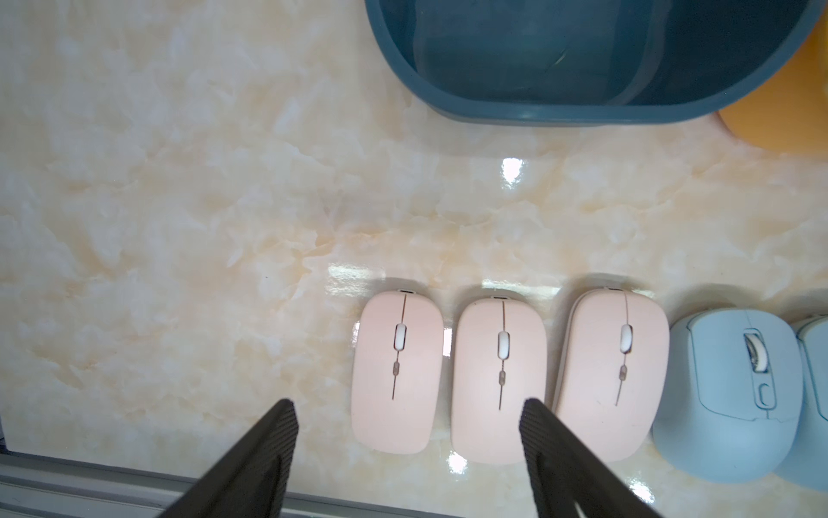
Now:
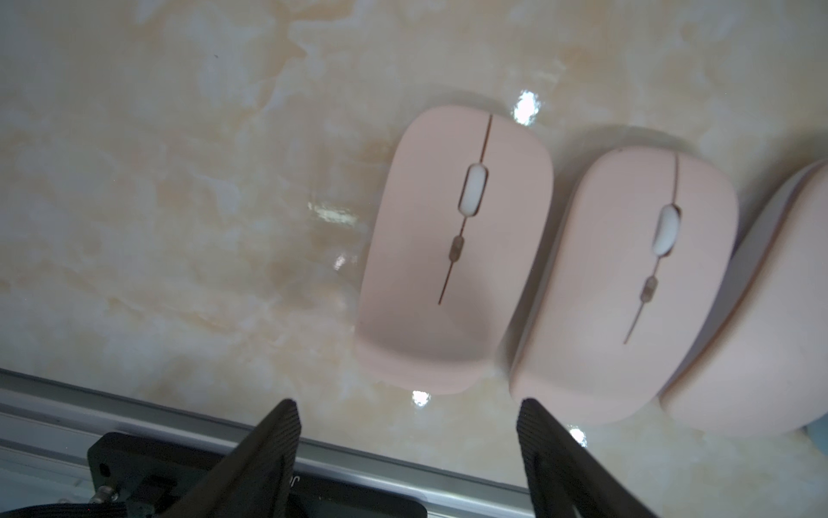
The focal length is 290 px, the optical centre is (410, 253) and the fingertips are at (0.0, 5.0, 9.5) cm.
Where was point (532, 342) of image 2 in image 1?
[452, 415]
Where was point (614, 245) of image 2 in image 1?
[478, 356]
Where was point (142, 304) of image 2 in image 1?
[223, 415]
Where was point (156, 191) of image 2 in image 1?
[233, 347]
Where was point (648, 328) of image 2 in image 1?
[509, 399]
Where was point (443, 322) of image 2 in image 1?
[397, 409]
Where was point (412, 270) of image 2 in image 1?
[375, 381]
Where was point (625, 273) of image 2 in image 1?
[487, 371]
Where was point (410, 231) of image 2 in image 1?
[371, 360]
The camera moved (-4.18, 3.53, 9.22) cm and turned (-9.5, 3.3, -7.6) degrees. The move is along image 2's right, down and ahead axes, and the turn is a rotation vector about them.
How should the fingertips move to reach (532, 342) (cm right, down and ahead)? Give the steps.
Match in image 1: (452, 415)
Lens distortion: small
With the camera's turn undone = (452, 415) rotated by (9.5, -3.3, 7.6) degrees = (416, 359)
Parallax in x = 416 - 532 = -116 px
Pixels from centre = 416 - 410 = 6 px
Depth = (focal length * move right - pixels from centre * move ahead) / parallax = (290 * (-4.18) - 6 * 9.22) / (-116) = (-1212.2 - 55.32) / (-116) = -1267.52 / (-116) = 10.9 cm
Right of the camera ~ 4.6 cm
Down from the camera ~ 3.1 cm
From the fingertips = (right, down, depth) - fingertips = (4.6, 3.1, 10.9) - (0.0, 5.0, 9.5) = (4.6, -1.9, 1.4) cm
Would the fingertips close on that exact spot? no
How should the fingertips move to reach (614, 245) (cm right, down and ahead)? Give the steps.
Match in image 1: (478, 356)
Lens distortion: small
With the camera's turn undone = (478, 356) rotated by (9.5, -3.3, 7.6) degrees = (448, 310)
Parallax in x = 448 - 614 = -166 px
Pixels from centre = 448 - 410 = 38 px
Depth = (focal length * move right - pixels from centre * move ahead) / parallax = (290 * (-4.18) - 38 * 9.22) / (-166) = (-1212.2 - 350.36) / (-166) = -1562.56 / (-166) = 9.4 cm
Right of the camera = (x - centre x) * depth / focal length = (614 - 410) * 9.4 / 290 = 6.6 cm
Down from the camera = (y - centre y) * depth / focal length = (245 - 253) * 9.4 / 290 = -0.3 cm
From the fingertips = (right, down, depth) - fingertips = (6.6, -0.3, 9.4) - (0.0, 5.0, 9.5) = (6.6, -5.3, -0.1) cm
Would the fingertips close on that exact spot? no
